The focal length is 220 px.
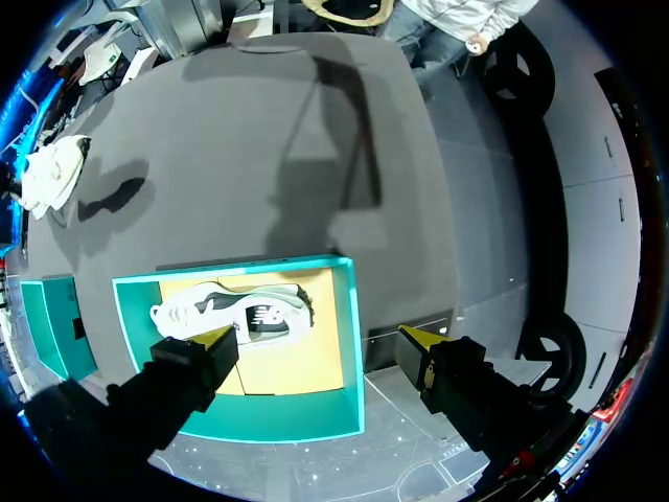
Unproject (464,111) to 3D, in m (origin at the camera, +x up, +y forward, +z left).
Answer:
(1.143, 1.289, -1.131)

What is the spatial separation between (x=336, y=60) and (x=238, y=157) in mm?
352

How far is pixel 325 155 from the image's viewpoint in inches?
15.80

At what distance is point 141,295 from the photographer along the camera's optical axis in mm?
294

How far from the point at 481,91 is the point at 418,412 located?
250.3 cm

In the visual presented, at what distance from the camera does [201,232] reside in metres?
0.373

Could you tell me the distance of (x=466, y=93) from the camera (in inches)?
51.14

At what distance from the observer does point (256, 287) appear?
0.383 m

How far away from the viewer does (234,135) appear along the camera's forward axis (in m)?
0.378

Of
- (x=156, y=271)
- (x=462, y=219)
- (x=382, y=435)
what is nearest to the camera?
(x=156, y=271)

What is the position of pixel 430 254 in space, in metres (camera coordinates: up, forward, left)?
(-0.009, 0.431, -0.217)

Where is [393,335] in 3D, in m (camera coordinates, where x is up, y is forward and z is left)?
(-0.176, 0.421, -0.138)

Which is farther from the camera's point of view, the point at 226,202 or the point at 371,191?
the point at 371,191

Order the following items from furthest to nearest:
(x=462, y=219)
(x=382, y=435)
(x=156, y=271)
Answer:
(x=462, y=219) > (x=382, y=435) > (x=156, y=271)

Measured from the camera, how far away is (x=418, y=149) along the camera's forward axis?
427 mm

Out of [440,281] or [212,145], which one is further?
[440,281]

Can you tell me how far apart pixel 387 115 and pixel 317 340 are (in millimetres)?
498

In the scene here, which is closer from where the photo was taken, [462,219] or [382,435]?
[382,435]

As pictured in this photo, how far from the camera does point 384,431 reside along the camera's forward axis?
0.421 m

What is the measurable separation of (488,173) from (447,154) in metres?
0.435

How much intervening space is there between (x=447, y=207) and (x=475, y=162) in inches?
52.12

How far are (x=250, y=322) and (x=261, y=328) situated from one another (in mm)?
22

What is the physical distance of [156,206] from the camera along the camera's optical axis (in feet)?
1.173
